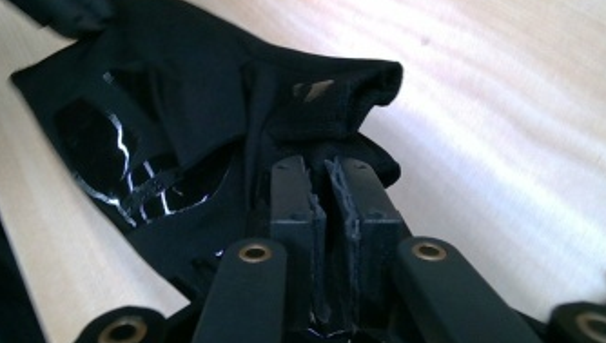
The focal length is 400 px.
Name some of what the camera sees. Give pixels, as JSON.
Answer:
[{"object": "black cloth", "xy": [202, 80]}]

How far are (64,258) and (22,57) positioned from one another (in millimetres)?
151

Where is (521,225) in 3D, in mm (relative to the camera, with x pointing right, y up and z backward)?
(88, -22, -163)

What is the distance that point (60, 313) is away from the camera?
7.26 inches

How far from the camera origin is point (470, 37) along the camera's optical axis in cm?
19.7

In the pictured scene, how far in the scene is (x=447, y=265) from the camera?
0.066 m

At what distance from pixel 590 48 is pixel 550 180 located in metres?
0.069

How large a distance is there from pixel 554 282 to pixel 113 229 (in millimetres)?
195

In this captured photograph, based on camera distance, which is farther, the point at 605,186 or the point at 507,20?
the point at 507,20

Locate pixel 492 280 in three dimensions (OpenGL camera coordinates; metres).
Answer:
(0.074, -0.042, -0.157)

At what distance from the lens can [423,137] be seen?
18.3 cm

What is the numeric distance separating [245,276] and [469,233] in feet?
0.422

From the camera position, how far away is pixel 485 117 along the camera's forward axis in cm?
18.1

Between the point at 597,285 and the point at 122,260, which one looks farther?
the point at 122,260

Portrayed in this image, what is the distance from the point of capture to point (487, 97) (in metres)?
0.184

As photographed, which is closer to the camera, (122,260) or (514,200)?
(514,200)

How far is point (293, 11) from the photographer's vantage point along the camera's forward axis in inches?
8.81

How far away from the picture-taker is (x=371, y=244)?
7.5 cm
